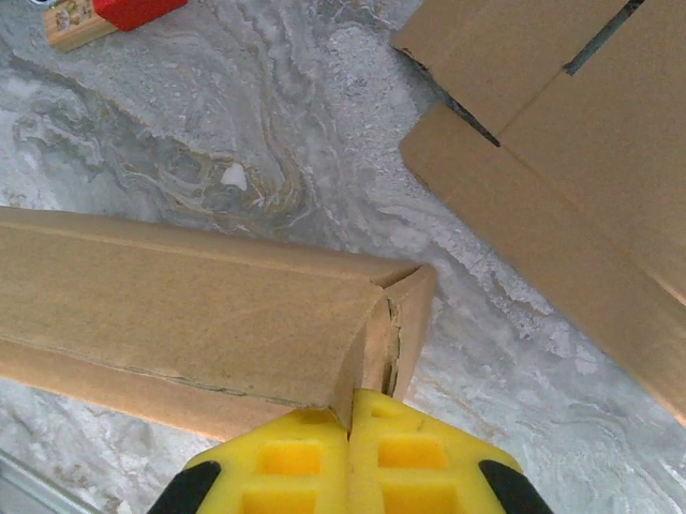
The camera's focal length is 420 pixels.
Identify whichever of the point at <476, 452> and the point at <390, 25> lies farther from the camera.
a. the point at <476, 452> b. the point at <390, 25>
b
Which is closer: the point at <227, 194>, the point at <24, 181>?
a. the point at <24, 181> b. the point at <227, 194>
b
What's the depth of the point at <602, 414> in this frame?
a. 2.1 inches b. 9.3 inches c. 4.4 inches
b
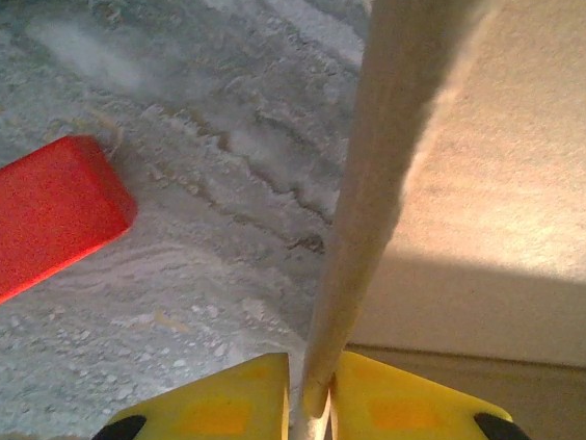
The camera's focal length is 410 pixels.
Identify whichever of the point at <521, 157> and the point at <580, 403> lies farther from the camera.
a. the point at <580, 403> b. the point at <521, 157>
a
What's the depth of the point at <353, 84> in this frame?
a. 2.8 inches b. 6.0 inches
b
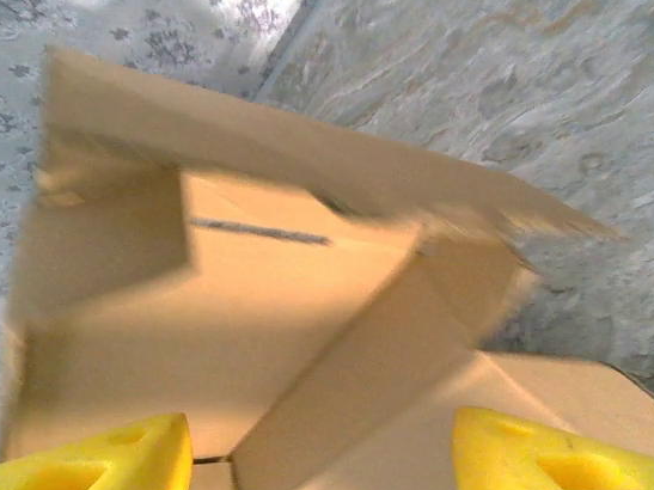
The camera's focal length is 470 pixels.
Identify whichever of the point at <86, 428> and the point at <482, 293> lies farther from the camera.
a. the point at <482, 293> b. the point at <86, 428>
b
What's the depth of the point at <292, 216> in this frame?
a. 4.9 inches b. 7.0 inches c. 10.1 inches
b
